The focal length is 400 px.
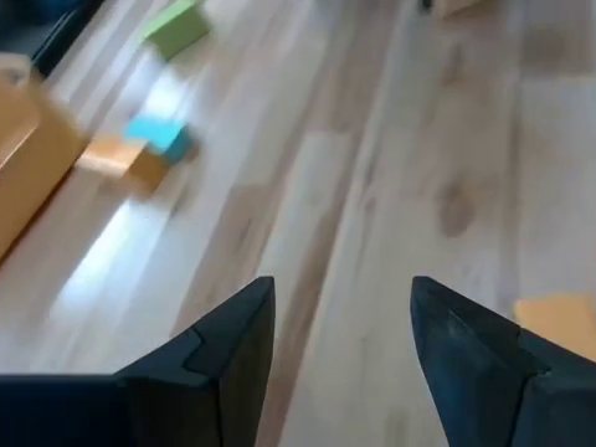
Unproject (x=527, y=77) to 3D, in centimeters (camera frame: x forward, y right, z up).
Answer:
(24.9, 14.5, 9.2)

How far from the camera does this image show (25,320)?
0.970ft

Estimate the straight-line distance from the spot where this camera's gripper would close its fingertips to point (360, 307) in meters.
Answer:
0.109

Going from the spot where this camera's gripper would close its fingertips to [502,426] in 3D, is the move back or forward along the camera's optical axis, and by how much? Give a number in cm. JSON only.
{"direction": "back", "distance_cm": 4.4}

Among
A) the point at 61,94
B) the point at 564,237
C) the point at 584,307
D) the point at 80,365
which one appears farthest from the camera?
the point at 61,94

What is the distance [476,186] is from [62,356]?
28.1cm

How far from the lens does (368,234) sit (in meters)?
0.234

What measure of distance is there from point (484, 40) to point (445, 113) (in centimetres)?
7.0

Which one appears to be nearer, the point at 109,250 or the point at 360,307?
the point at 360,307

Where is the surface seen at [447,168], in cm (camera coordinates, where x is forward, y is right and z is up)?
(23.6, 8.9, 3.3)

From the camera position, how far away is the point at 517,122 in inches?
9.29

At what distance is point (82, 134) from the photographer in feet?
1.291

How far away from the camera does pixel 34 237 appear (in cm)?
34.0

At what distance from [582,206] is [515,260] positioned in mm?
44

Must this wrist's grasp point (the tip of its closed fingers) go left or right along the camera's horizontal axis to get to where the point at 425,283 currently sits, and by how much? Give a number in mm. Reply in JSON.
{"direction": "right", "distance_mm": 18}

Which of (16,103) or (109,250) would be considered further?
(16,103)

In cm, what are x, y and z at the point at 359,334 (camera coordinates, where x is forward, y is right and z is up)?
(20.7, 3.2, -5.7)

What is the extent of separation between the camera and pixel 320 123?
0.291m

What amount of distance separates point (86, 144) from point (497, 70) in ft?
1.160

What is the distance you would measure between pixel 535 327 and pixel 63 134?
14.72 inches

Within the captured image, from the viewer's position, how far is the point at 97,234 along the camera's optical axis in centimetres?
31.6

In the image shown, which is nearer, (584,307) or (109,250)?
(584,307)

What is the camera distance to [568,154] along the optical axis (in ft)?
0.704

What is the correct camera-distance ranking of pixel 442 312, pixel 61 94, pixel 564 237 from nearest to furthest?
1. pixel 442 312
2. pixel 564 237
3. pixel 61 94

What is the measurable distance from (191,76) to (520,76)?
276 mm

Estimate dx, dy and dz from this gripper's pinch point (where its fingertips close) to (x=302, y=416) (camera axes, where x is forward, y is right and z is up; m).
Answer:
(0.088, -0.011, -0.075)

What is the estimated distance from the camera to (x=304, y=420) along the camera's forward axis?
19.5 centimetres
